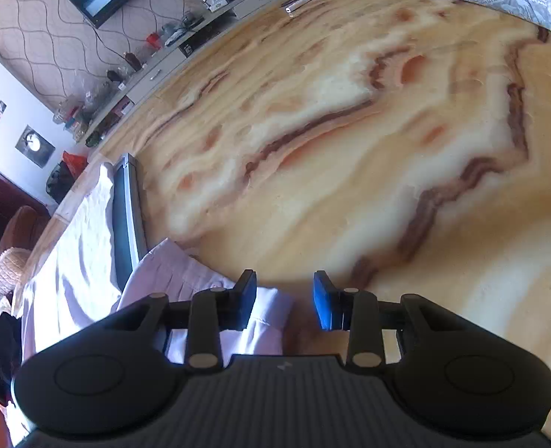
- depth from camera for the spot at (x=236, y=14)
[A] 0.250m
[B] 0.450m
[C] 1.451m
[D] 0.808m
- [C]
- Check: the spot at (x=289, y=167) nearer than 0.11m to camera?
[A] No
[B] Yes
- [A]
